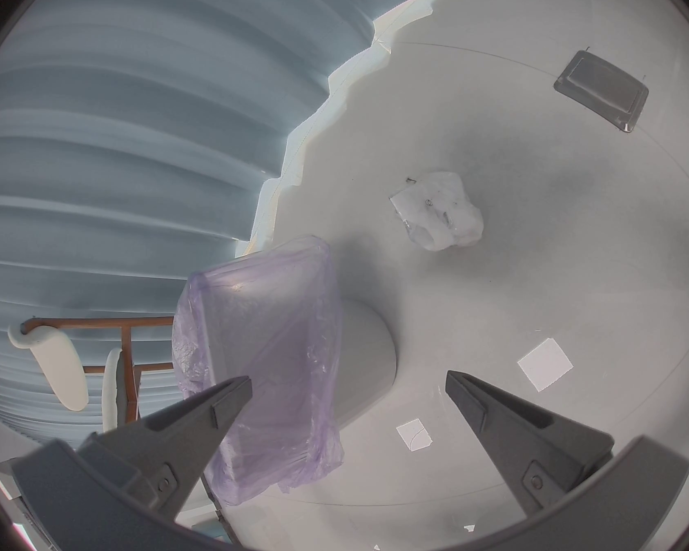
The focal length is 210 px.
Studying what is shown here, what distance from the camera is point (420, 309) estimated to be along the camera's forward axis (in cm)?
27.0

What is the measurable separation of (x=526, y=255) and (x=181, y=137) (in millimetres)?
619

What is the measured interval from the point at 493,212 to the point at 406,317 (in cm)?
17.5

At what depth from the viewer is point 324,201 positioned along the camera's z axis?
0.429 meters

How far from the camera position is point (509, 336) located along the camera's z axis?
186mm

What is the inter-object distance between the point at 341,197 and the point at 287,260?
25.2 centimetres

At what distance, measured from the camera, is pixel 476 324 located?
0.217 m

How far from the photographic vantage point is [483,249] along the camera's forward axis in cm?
21.8

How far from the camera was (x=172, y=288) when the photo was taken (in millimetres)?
638

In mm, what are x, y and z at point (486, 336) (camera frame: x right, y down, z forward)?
(160, 69, 206)

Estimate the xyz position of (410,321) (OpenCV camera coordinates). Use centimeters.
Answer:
(9.0, 6.2, 27.8)

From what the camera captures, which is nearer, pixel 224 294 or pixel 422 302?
pixel 224 294

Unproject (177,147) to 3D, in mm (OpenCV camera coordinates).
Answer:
(-387, -293, 367)

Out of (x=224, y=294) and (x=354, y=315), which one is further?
(x=354, y=315)

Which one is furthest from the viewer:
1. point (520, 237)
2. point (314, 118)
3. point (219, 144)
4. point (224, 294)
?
point (314, 118)

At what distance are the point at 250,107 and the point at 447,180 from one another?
1.643ft

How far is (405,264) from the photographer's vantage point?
0.291m

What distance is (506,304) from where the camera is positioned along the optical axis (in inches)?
7.63

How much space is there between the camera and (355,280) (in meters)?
0.352

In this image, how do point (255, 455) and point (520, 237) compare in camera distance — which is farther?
point (520, 237)

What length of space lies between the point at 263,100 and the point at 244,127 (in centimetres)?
8.2

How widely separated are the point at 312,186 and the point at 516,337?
0.469 metres

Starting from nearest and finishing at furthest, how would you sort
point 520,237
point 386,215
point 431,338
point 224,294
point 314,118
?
point 224,294 → point 520,237 → point 431,338 → point 386,215 → point 314,118
